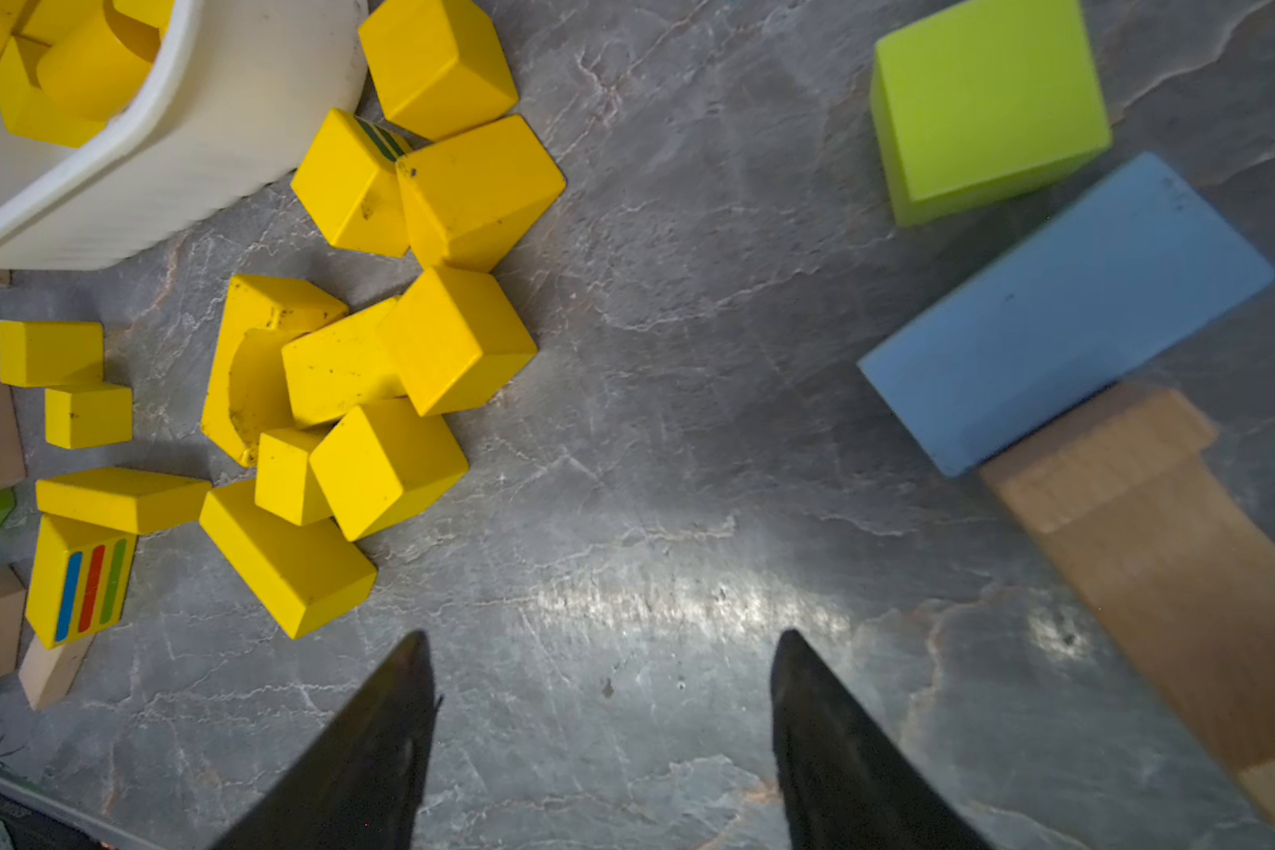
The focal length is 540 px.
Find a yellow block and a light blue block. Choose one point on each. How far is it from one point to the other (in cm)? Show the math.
Yellow block: pixel (301, 568), depth ≈ 18.6 cm
Light blue block: pixel (1139, 265), depth ≈ 9.8 cm
Offset in the image plane ≈ 21.7 cm
Depth offset = 18.6 - 9.8 = 8.8 cm
Straight-line distance = √(offset in the image plane² + depth offset²) = √(21.7² + 8.8²) = 23.4 cm
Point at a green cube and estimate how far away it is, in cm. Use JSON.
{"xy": [989, 118], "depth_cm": 9.5}
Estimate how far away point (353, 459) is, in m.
0.16
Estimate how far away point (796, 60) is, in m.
0.14
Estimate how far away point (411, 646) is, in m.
0.09
